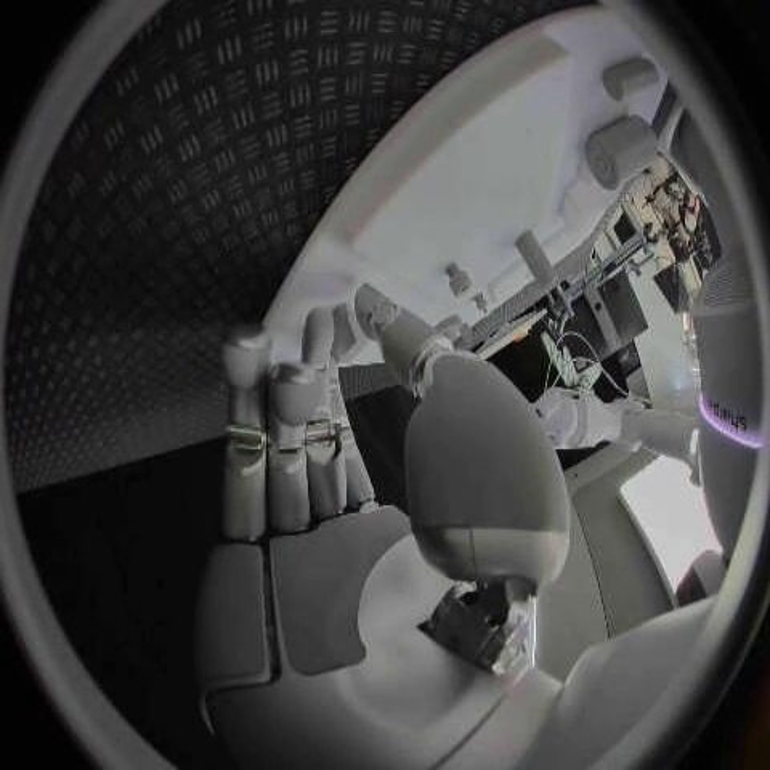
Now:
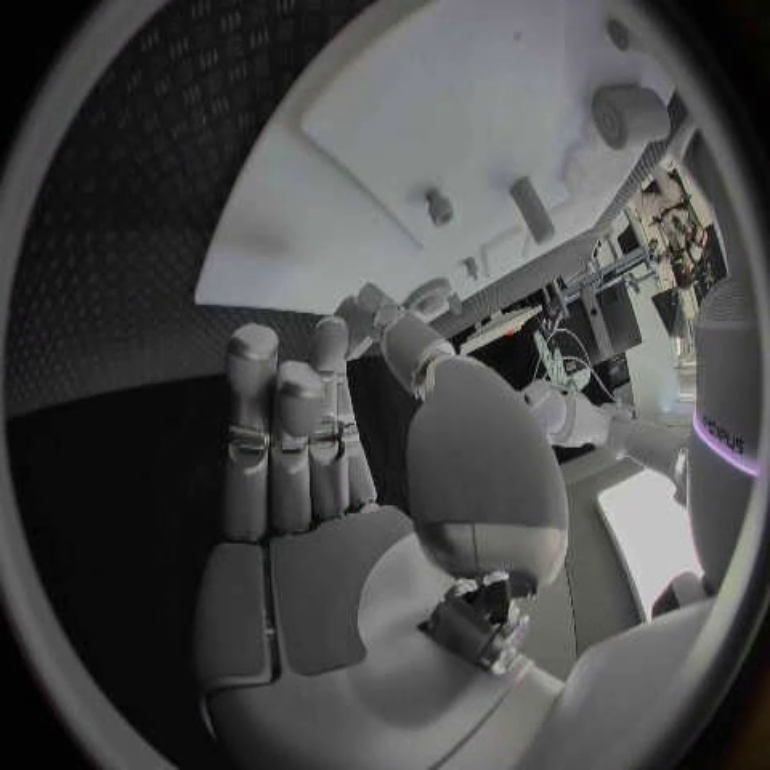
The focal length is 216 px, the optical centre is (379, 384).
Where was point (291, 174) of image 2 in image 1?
[332, 269]
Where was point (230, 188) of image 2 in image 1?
[276, 283]
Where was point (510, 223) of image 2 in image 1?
[514, 259]
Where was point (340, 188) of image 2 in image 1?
[372, 272]
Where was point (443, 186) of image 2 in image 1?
[460, 260]
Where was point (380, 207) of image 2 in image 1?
[404, 279]
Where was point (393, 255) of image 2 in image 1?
[413, 310]
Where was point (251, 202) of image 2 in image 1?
[296, 295]
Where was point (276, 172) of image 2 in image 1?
[320, 269]
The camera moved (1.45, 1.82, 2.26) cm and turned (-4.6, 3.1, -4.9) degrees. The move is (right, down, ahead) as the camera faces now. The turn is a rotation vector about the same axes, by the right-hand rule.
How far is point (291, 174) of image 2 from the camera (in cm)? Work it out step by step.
In image 1: (332, 269)
Lens distortion: too large to triangulate
Estimated depth ≈ 7.4 cm
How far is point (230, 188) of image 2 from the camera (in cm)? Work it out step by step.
In image 1: (276, 283)
Lens distortion: too large to triangulate
Estimated depth ≈ 6.9 cm
